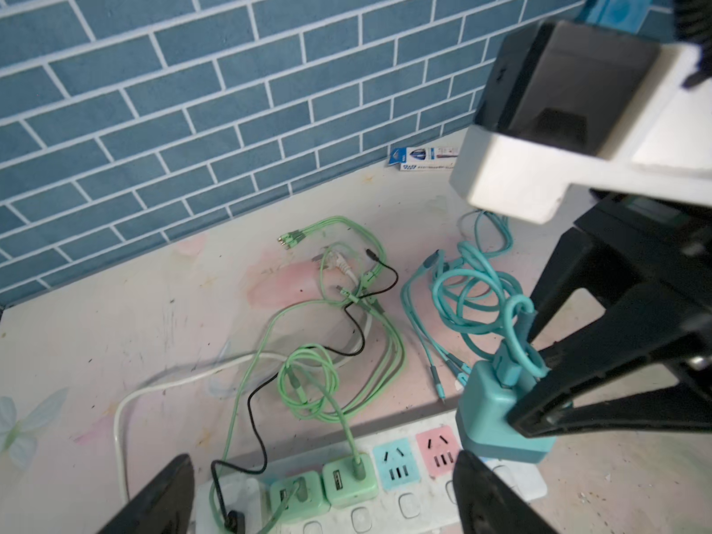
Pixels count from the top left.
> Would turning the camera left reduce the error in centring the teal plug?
No
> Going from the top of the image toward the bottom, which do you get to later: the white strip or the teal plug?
The white strip
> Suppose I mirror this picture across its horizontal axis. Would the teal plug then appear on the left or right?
Right
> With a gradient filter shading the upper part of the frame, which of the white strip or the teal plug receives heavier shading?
The teal plug
